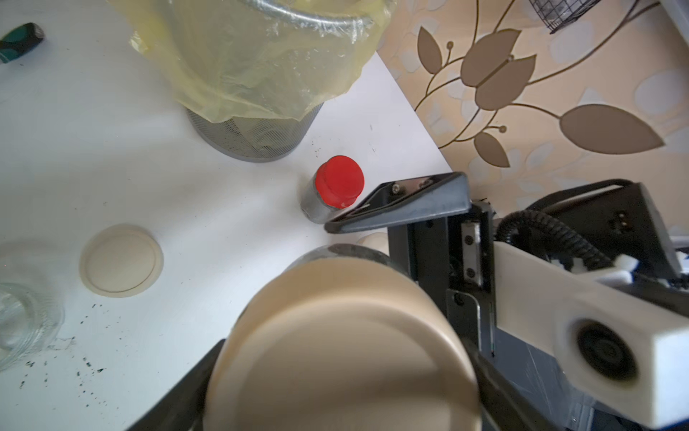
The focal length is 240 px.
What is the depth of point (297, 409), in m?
0.07
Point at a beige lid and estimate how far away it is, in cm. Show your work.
Position in the image: (120, 264)
Endpoints: (121, 225), (121, 296)
Span in the image = 296 - 225 = 71 px
Physical span ≈ 8.8 cm
Depth = focal length × physical span / span in the image = 240 × 8.8 / 71 = 29.7 cm
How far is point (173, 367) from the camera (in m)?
0.31
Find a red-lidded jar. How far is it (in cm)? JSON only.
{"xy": [333, 190], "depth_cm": 33.2}
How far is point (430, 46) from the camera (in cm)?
61.9
